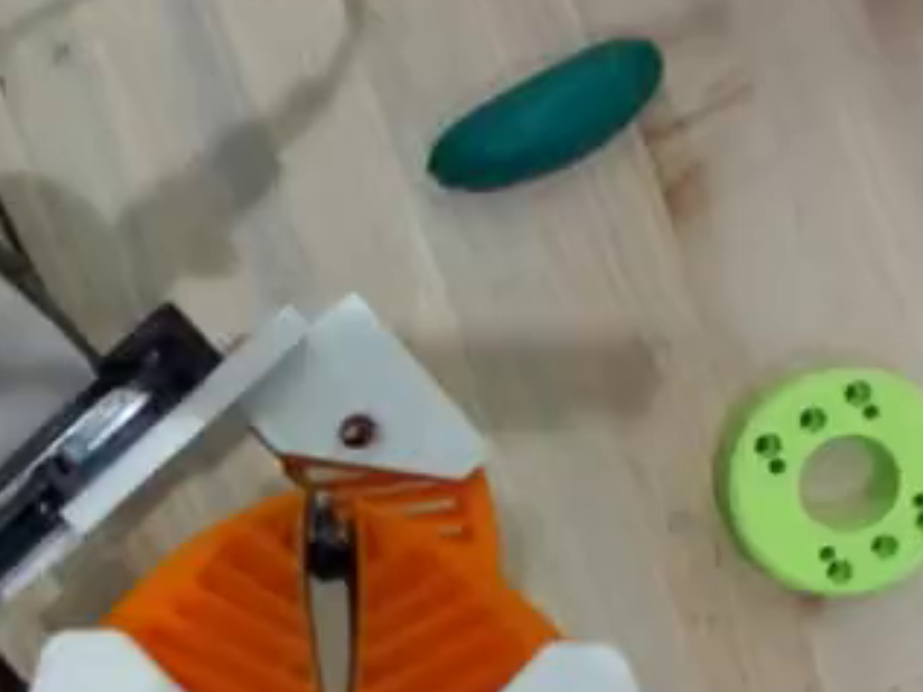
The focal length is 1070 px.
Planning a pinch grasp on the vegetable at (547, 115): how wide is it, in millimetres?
Roughly 36mm.
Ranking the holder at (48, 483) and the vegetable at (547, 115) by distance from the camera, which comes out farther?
The vegetable.
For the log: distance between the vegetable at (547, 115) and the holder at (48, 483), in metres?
Roughly 0.244m.
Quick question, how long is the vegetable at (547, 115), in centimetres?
Roughly 9.1cm.
